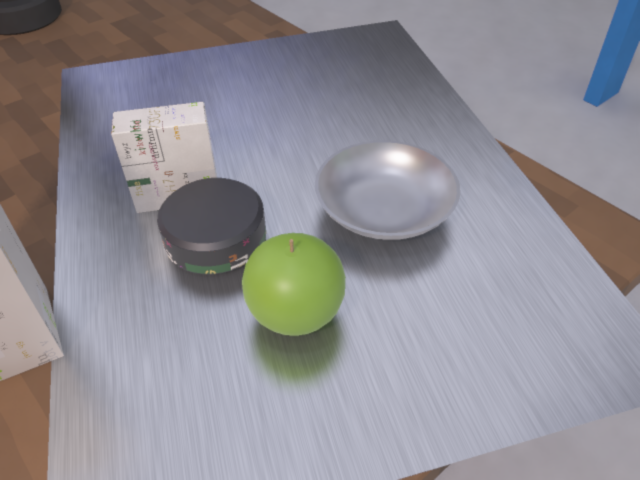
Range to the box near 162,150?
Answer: Approximately 0.477 m.
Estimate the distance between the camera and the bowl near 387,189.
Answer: 0.531 m.
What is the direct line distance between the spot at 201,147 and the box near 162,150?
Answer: Around 0.031 m, point to point.
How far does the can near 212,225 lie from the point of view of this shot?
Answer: It's roughly 0.457 m from the lens.
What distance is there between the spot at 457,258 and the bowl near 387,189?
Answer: Somewhere around 0.095 m.
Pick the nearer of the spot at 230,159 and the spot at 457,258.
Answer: Pretty sure it's the spot at 457,258.
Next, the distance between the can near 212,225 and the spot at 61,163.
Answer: Straight line: 0.209 m.
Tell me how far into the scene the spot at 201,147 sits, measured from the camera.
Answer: Somewhere near 0.482 m.
